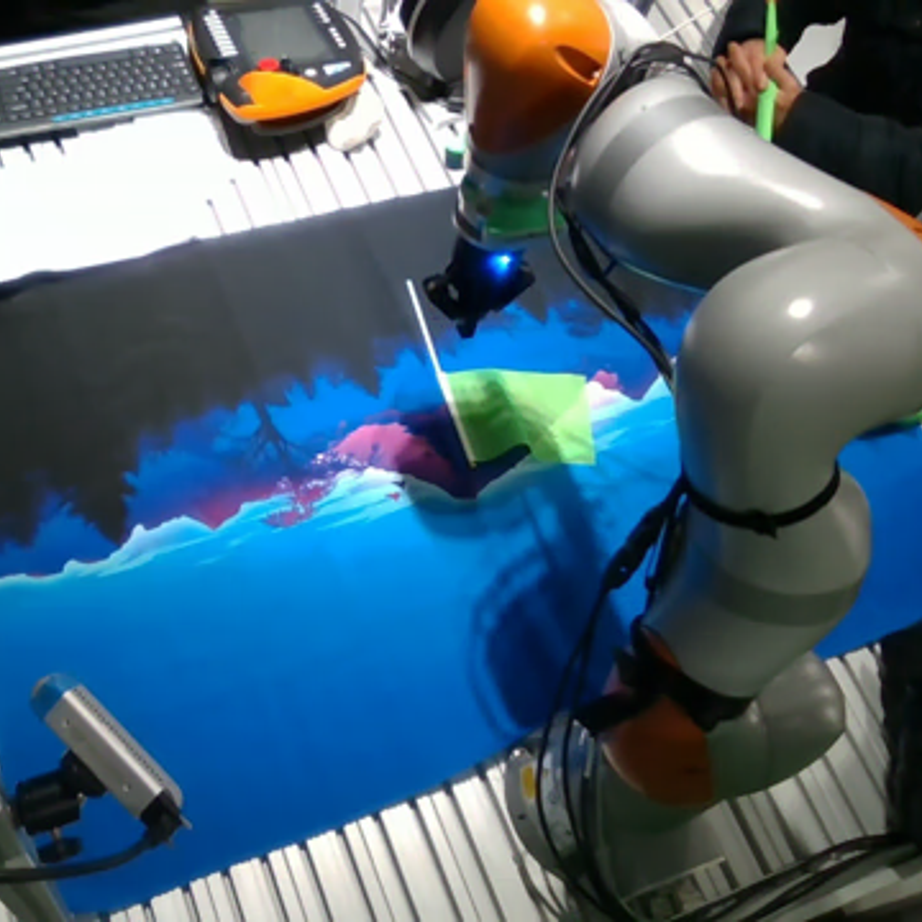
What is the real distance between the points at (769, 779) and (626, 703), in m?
0.13
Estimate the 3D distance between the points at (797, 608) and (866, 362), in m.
0.22
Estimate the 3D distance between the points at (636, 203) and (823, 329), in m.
0.20
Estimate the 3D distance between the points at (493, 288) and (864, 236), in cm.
51.9
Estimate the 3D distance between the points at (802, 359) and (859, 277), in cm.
7.3
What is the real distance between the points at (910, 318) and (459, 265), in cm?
55.3
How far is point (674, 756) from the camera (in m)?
0.95
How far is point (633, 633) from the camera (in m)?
0.98
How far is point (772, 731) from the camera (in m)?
0.96
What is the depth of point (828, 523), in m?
0.82
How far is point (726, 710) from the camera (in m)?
0.92
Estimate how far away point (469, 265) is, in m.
1.22
